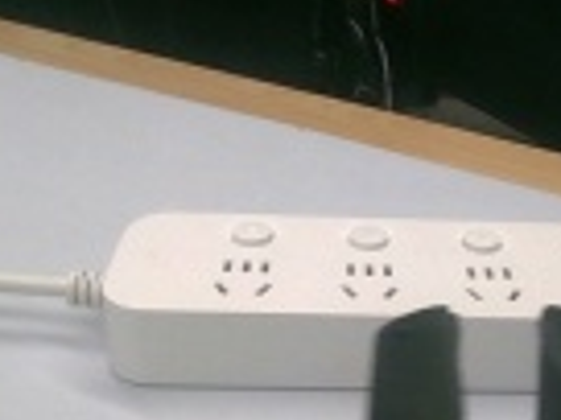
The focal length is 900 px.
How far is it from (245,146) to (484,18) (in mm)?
1798

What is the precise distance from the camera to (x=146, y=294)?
0.30m

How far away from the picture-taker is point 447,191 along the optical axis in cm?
44.1

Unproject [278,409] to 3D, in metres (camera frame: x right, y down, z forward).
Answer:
(0.000, 0.065, 0.291)

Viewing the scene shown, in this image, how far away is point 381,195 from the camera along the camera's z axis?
43.6 centimetres

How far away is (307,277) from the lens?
1.002 feet

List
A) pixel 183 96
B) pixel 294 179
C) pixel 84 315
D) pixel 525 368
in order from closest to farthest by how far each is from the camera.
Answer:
pixel 525 368 < pixel 84 315 < pixel 294 179 < pixel 183 96

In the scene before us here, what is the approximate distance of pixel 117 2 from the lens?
1793mm

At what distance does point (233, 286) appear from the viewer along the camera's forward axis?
11.86 inches

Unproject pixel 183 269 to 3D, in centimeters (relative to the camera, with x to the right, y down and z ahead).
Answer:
(-3.2, 2.1, 31.1)

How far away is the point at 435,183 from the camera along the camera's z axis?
1.477ft

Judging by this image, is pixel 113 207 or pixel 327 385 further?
pixel 113 207

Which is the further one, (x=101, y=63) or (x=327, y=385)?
(x=101, y=63)

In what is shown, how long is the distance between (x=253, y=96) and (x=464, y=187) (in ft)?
0.68

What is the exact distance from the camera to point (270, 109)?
59.0 centimetres

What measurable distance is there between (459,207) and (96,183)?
172 mm

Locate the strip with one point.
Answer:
[393,298]

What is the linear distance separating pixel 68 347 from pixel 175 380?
46 millimetres
